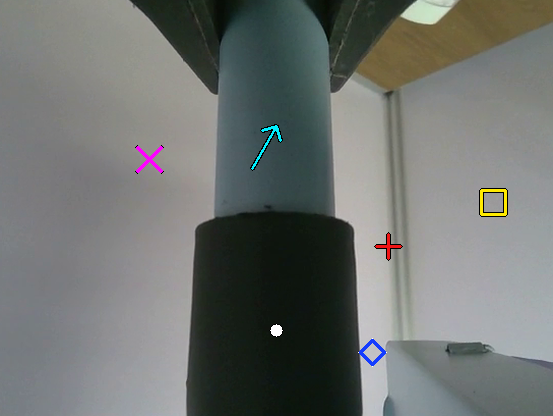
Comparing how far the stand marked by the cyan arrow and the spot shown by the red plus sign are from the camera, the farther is the spot shown by the red plus sign.
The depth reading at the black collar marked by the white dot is 0.055 m.
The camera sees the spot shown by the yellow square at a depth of 0.706 m.
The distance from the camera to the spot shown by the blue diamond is 0.729 m.
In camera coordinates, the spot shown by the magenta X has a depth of 0.500 m.
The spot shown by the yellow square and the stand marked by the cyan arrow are 0.752 m apart.
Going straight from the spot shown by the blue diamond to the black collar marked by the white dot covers 0.739 m.
